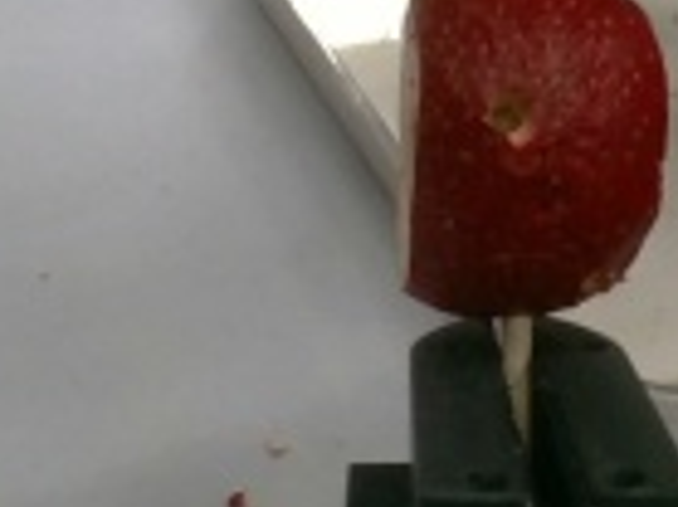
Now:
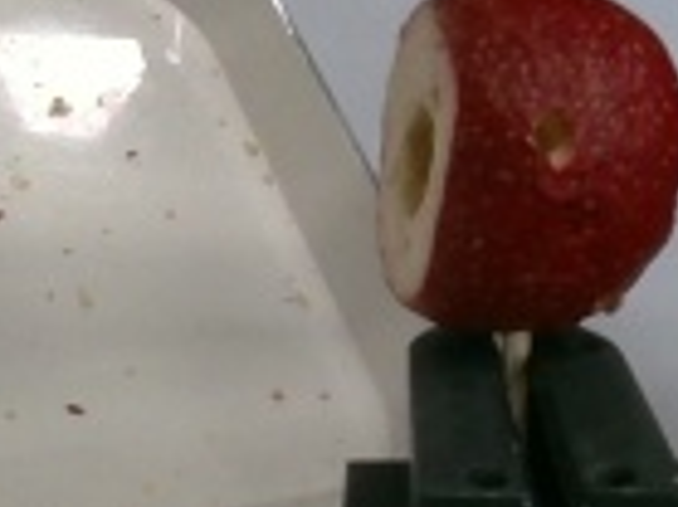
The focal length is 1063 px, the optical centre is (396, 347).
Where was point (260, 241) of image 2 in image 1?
out of view
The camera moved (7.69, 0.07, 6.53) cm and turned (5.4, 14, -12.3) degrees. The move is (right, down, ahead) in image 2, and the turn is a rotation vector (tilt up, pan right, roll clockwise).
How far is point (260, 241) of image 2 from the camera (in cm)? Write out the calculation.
Same point in image 1: out of view, so can't triangulate
Estimated depth ≈ 20.1 cm
